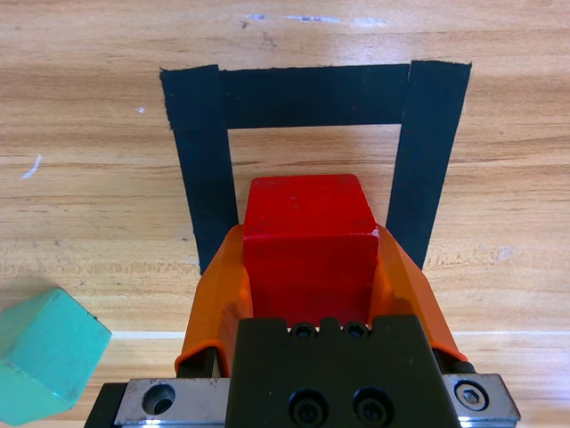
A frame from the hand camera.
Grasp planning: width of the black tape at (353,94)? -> 1.9 cm.
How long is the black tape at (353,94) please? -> 6.2 cm.
